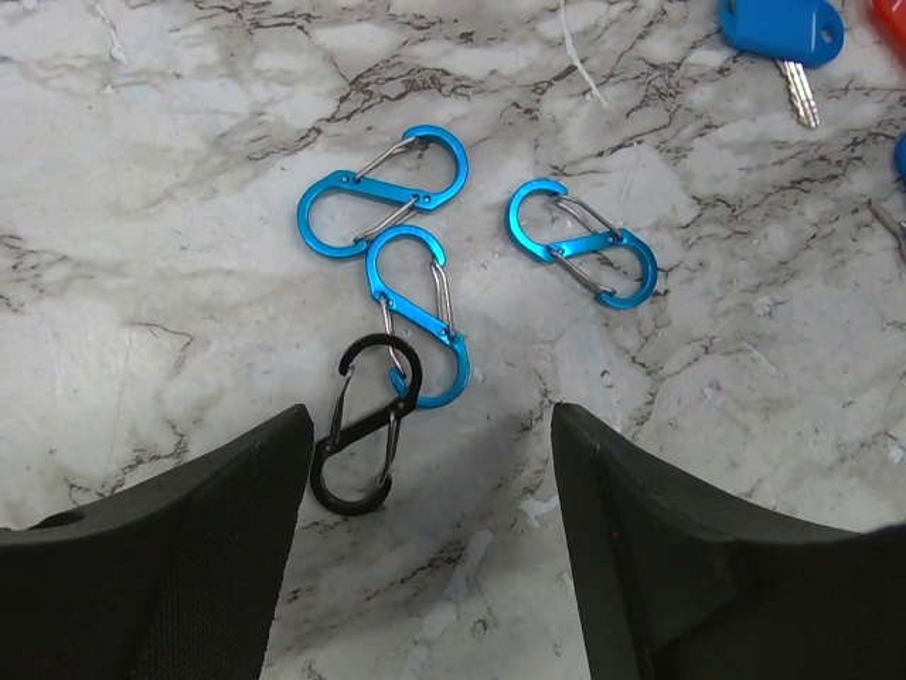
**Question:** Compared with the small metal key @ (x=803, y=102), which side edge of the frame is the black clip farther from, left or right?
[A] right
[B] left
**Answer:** A

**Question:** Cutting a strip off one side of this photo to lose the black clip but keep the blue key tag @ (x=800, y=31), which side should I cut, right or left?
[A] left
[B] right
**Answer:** A

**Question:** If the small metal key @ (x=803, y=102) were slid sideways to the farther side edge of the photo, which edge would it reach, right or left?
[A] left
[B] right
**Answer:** A

